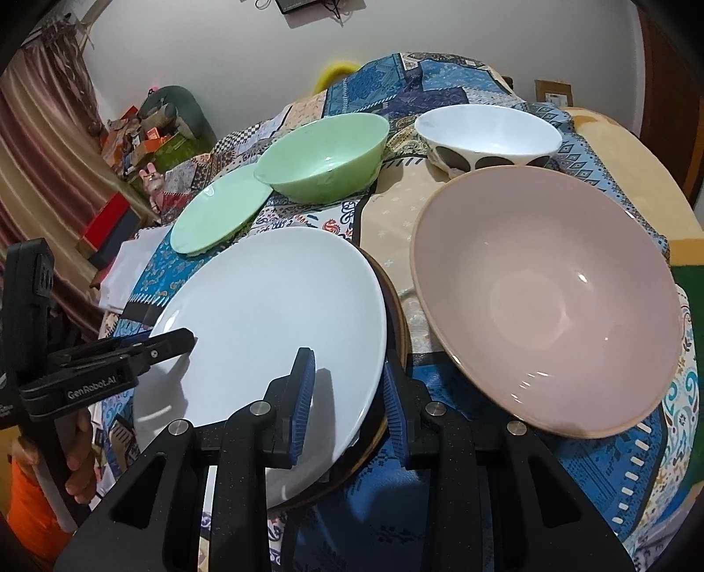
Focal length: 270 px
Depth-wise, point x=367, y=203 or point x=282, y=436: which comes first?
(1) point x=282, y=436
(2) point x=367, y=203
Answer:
1
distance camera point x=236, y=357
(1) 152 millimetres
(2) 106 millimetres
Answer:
1
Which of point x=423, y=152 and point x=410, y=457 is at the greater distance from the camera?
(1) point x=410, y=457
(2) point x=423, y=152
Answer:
2
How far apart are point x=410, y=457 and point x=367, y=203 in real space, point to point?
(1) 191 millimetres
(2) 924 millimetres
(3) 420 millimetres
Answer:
1
